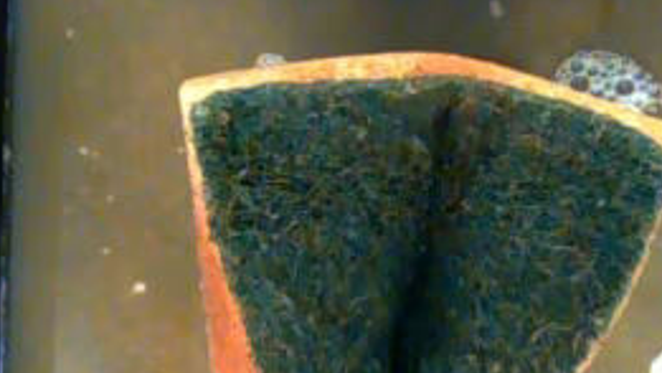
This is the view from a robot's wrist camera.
> Camera-to-sponge at (427, 318) range? (Unit: millimetres)
It's 88 mm away.
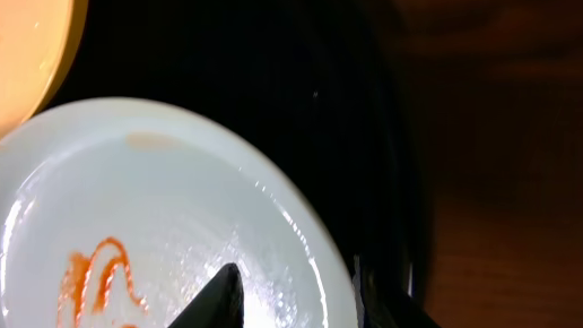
> Camera-to-spot at (452, 72) range? (Unit: millimetres)
It's 131 mm away.
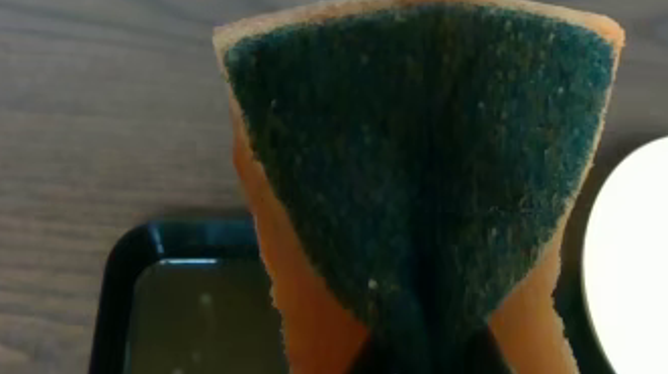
> Camera-to-soft sponge at (424, 144) range? (Unit: millimetres)
It's 81 mm away.
